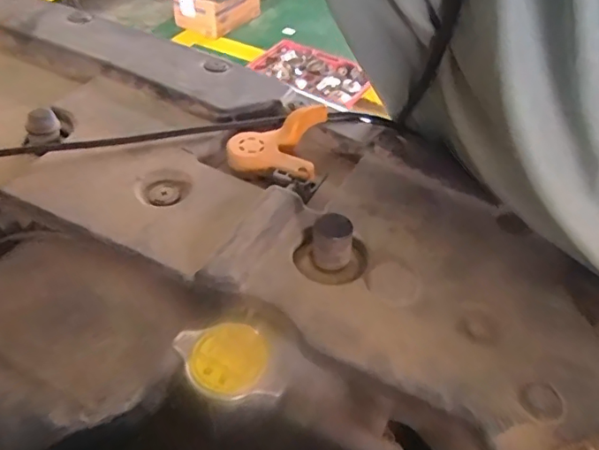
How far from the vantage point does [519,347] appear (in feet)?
0.954

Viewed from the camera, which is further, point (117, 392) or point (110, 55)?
point (110, 55)

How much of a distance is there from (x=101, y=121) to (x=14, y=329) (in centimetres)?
16.0

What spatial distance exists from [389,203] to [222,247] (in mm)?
122

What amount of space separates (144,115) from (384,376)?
10.46 inches

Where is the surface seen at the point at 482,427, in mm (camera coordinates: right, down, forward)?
(86, 95, 254)

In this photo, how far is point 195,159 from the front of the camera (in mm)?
383

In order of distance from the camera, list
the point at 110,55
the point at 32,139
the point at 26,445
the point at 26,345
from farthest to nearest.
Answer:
the point at 110,55
the point at 32,139
the point at 26,345
the point at 26,445

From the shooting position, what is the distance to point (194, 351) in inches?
10.71

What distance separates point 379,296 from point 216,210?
119 mm

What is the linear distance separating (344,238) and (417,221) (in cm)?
7.0

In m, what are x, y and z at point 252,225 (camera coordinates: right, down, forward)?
(-0.029, 0.000, 0.329)

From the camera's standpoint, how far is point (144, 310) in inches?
13.61

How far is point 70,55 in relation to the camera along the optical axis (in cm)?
45.8

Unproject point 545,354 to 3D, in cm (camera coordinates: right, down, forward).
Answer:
(13.3, 7.0, 29.0)

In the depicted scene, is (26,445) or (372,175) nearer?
(26,445)

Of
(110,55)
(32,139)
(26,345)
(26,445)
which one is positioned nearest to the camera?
(26,445)

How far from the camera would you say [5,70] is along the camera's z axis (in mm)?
461

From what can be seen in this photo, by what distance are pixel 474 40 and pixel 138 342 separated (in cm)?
25.2

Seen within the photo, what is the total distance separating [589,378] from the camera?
28.2cm

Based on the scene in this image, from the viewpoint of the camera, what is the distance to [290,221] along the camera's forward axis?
1.129 ft

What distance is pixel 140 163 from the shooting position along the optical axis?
373 mm

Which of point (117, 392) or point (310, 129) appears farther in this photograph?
point (310, 129)
